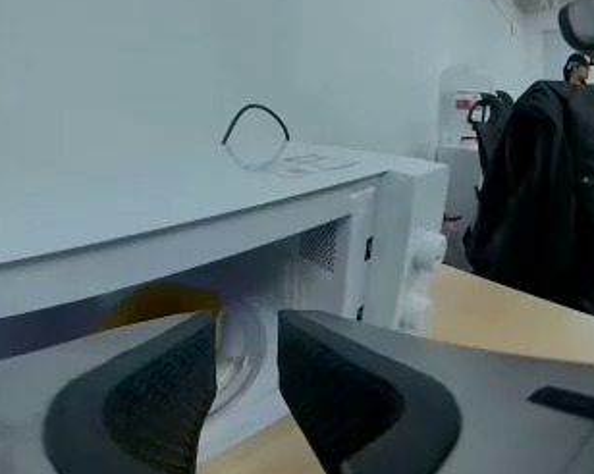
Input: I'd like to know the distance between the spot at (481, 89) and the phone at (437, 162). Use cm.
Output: not in the image
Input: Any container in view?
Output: yes
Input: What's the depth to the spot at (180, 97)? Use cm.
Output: approximately 59.9 centimeters
